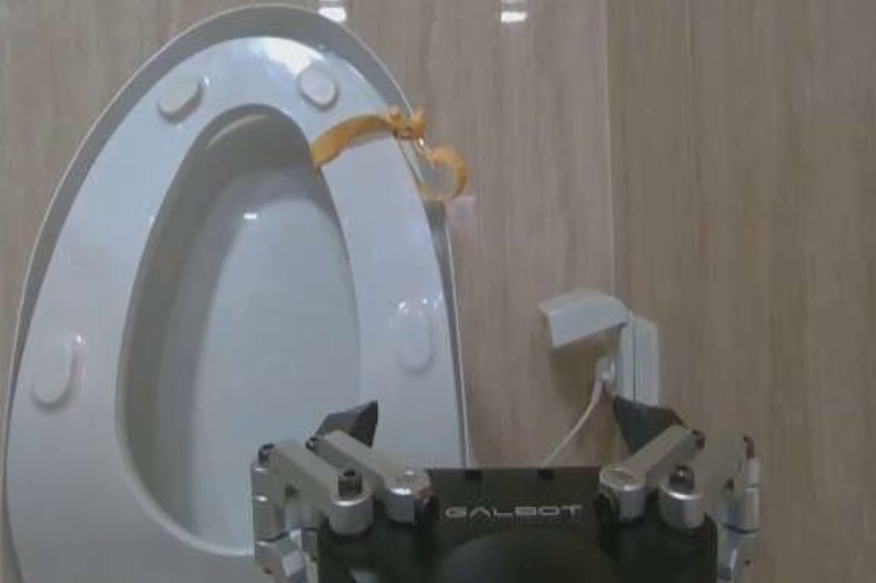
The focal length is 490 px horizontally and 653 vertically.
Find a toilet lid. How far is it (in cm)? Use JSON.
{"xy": [226, 294], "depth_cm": 48.7}
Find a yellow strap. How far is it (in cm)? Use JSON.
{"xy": [328, 146], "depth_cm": 45.0}
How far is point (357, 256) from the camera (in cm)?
43.3
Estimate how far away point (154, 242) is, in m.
0.43
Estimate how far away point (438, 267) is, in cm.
43.3
